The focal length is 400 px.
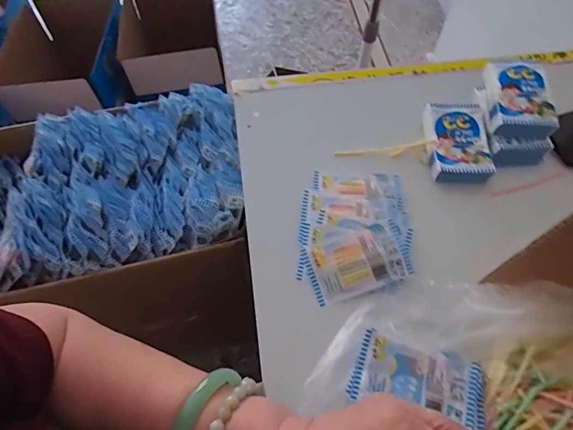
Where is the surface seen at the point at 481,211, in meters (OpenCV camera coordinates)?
(0.231, -0.004, 0.469)

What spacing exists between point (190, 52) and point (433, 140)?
0.594m

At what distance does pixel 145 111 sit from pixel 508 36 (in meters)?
1.144

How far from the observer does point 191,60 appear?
0.872 metres

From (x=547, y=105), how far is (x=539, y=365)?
0.311 m

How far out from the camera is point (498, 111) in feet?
1.588

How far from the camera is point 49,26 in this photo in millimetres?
1046

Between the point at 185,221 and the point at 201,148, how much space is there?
5.10 inches

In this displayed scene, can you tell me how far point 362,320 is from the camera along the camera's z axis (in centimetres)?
39.4

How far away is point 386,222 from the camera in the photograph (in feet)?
1.384

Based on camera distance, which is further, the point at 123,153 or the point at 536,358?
the point at 123,153

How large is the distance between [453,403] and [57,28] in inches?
48.56

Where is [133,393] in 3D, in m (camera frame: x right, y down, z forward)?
(-0.108, 0.125, 0.279)

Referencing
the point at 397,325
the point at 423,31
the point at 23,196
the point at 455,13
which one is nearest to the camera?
the point at 397,325

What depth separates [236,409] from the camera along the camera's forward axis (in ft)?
0.903

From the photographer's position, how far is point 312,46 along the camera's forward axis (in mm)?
1637

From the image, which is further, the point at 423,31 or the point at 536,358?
the point at 423,31

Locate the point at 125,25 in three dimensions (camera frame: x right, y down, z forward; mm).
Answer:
(-380, -448, 939)

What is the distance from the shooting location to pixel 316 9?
1731mm

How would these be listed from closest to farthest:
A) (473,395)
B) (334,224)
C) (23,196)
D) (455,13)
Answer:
(473,395) → (334,224) → (23,196) → (455,13)

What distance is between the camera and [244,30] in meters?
1.707

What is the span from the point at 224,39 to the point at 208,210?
1281mm

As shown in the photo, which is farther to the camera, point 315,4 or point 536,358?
point 315,4
